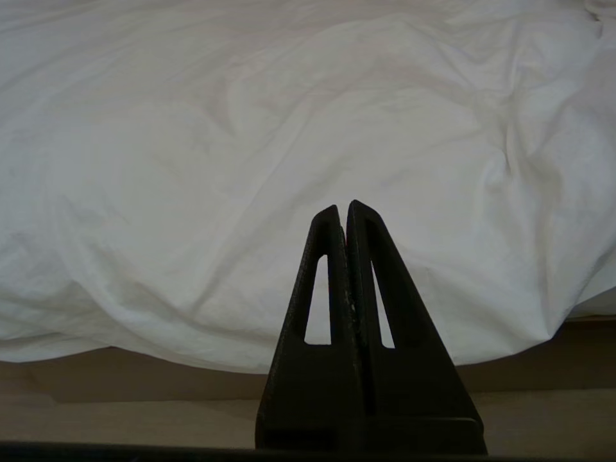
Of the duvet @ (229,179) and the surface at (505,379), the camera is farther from the surface at (505,379).
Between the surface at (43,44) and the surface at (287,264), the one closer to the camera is the surface at (287,264).
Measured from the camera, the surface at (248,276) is 374 mm away.
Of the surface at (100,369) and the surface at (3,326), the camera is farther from the surface at (100,369).
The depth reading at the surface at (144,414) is 796 mm.
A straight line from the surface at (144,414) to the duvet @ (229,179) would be 606 mm long.
